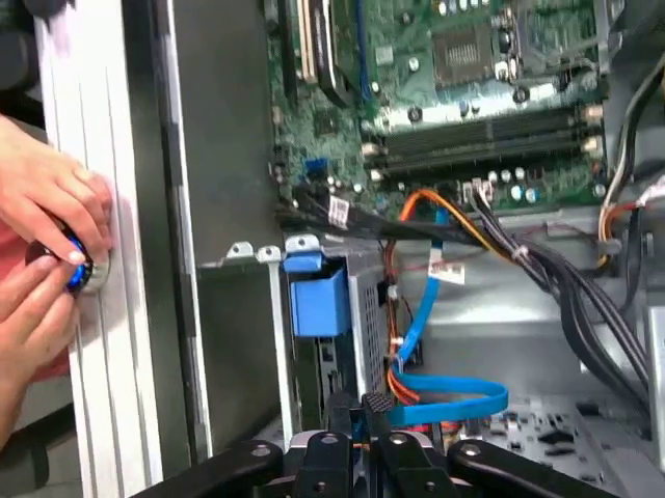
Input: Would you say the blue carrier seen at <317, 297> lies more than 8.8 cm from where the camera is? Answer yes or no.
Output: Yes
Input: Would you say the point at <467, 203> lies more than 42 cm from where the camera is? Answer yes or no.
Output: No
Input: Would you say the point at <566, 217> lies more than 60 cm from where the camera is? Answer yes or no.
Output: No
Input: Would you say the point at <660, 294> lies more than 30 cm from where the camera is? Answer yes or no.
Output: No
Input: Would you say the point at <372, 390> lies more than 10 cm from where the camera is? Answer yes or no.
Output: Yes
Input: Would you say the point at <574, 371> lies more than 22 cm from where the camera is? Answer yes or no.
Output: Yes
